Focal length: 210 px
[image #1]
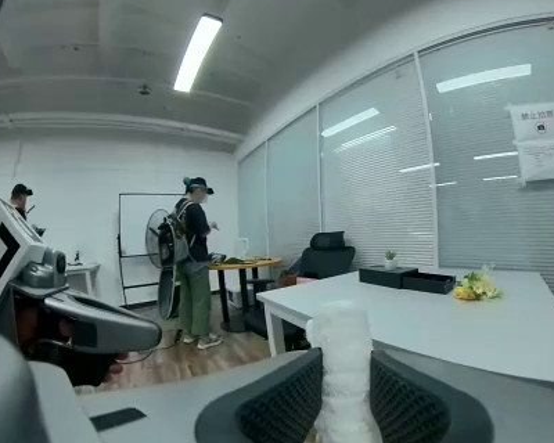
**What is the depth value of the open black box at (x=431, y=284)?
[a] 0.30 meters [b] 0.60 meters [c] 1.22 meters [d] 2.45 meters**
b

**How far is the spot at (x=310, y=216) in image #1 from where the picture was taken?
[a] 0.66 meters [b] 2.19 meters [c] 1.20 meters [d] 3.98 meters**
b

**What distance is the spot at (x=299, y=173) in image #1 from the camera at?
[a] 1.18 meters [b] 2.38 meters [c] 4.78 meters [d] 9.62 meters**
b

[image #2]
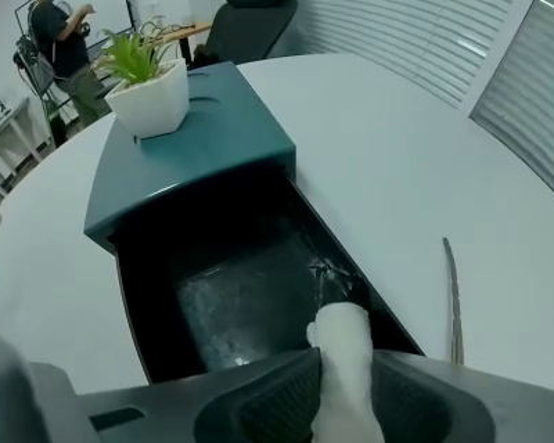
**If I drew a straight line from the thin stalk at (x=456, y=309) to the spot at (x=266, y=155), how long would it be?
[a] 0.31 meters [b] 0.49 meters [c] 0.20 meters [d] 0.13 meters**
c

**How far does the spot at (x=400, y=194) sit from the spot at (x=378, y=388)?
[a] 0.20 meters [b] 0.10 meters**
a

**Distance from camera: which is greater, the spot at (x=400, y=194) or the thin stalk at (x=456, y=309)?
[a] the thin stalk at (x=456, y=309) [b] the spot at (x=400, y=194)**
b

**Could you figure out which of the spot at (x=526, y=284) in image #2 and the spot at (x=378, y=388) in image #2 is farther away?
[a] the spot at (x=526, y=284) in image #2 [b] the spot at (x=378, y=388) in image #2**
a

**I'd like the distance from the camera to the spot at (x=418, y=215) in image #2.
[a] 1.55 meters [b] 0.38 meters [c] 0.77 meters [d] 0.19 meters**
d

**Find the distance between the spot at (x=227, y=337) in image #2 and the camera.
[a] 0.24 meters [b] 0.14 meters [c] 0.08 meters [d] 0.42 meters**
b

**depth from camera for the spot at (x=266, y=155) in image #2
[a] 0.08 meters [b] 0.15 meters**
b

